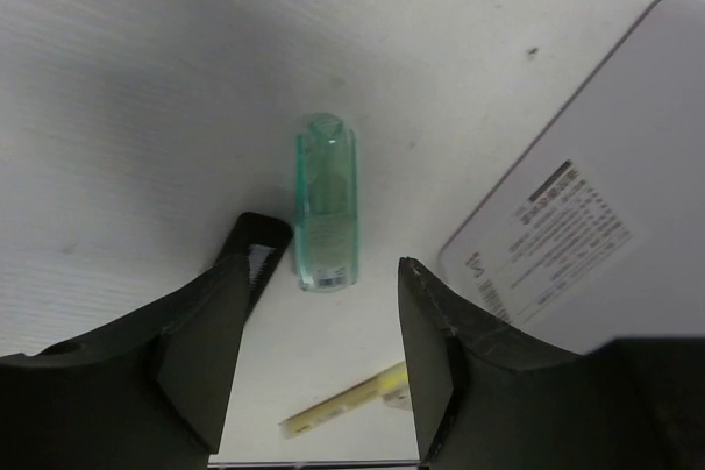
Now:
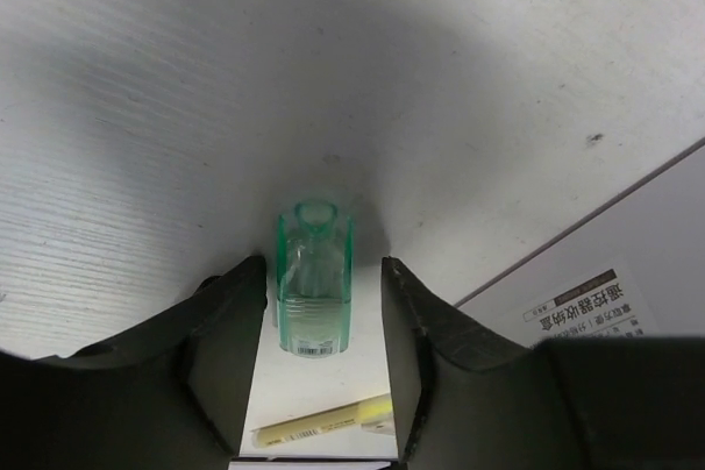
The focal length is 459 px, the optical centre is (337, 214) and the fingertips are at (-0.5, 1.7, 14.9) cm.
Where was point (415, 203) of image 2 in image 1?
[406, 122]
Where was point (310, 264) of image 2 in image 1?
[325, 176]
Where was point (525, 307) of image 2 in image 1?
[508, 214]
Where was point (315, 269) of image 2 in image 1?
[329, 181]
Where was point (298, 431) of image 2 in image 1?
[325, 412]
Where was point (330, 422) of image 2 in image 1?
[355, 398]
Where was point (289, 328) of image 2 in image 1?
[308, 257]
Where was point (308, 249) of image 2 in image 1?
[323, 159]
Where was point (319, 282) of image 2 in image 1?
[332, 195]
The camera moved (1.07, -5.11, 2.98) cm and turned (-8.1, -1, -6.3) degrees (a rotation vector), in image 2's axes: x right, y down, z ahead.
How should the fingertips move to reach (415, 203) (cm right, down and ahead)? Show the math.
Same point in image 1: (406, 122)
Lens distortion: small
With the camera's turn undone = (406, 122) rotated by (8.1, 1, 6.3) degrees = (431, 61)
Disparity in y = 61 - 203 = -142 px
Pixels from centre = 61 - 214 = -153 px
Depth = (focal length * move down - pixels from centre * move ahead) / disparity = (459 * (-5.11) - (-153) * 2.98) / (-142) = (-2345.49 - (-455.94)) / (-142) = -1889.55 / (-142) = 13.3 cm
Right of the camera = (x - centre x) * depth / focal length = (415 - 337) * 13.3 / 459 = 2.3 cm
Down from the camera = (y - centre y) * depth / focal length = (203 - 214) * 13.3 / 459 = -0.3 cm
From the fingertips = (right, down, depth) - fingertips = (2.3, -0.3, 13.3) - (-0.5, 1.7, 14.9) = (2.8, -2.0, -1.6) cm
Between the fingers? no
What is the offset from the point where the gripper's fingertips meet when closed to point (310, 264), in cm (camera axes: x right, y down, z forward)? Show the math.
Same point in image 1: (325, 176)
Lens distortion: small
With the camera's turn undone = (325, 176) rotated by (8.1, 1, 6.3) degrees = (341, 109)
Disparity in y = 109 - 264 = -155 px
Pixels from centre = 109 - 214 = -105 px
Depth = (focal length * move down - pixels from centre * move ahead) / disparity = (459 * (-5.11) - (-105) * 2.98) / (-155) = (-2345.49 - (-312.9)) / (-155) = -2032.59 / (-155) = 13.1 cm
Right of the camera = (x - centre x) * depth / focal length = (310 - 337) * 13.1 / 459 = -0.8 cm
Down from the camera = (y - centre y) * depth / focal length = (264 - 214) * 13.1 / 459 = 1.4 cm
From the fingertips = (right, down, depth) - fingertips = (-0.8, 1.4, 13.1) - (-0.5, 1.7, 14.9) = (-0.3, -0.3, -1.8) cm
Between the fingers? maybe
